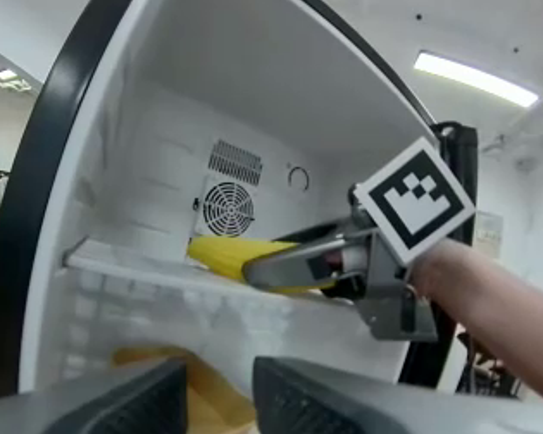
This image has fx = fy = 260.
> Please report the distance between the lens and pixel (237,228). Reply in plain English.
Pixel (237,228) sits 39.7 centimetres from the camera.
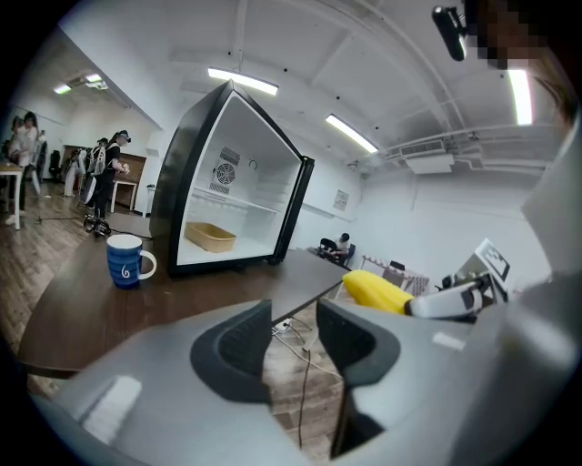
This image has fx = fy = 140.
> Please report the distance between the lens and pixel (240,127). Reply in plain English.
Pixel (240,127) sits 37.4 centimetres from the camera.
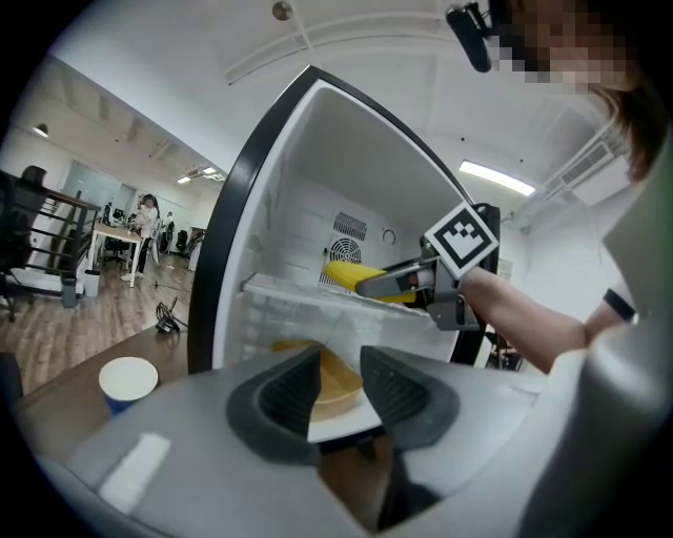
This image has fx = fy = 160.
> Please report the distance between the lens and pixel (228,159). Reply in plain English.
Pixel (228,159) sits 191.3 centimetres from the camera.
